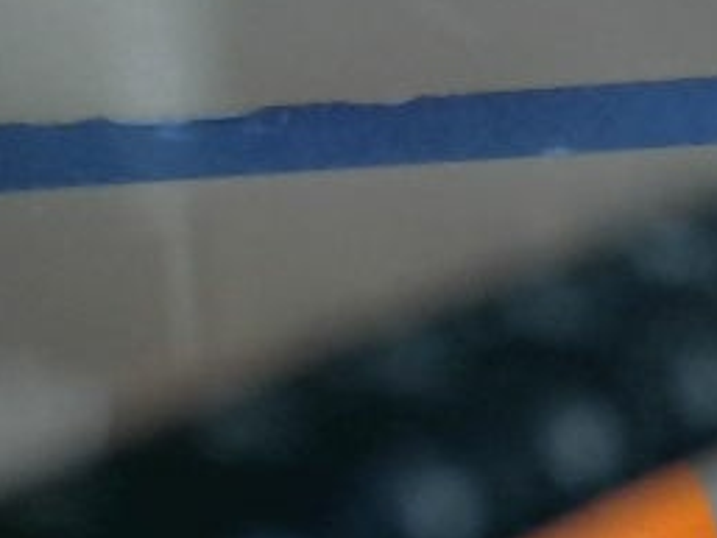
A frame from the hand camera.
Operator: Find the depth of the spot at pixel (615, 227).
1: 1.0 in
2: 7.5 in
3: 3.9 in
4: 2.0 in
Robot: 2
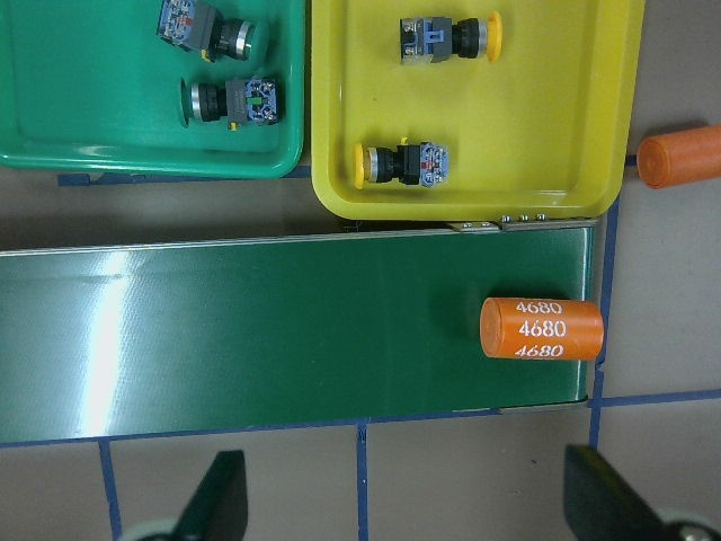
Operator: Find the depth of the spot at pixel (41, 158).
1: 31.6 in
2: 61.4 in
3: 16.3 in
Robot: 3
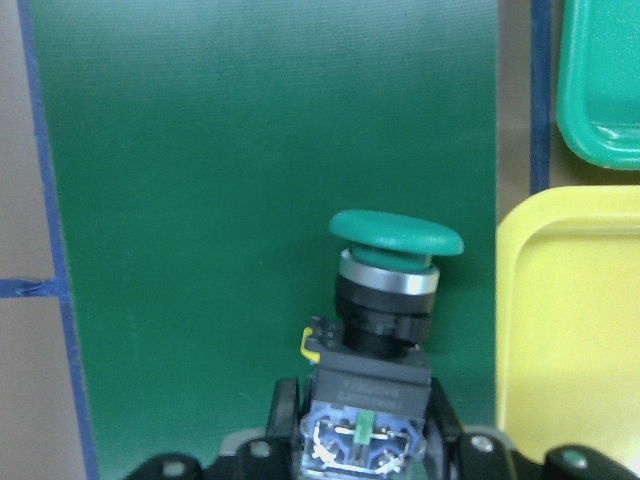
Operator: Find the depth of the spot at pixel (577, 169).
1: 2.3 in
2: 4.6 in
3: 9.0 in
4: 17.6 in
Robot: 3
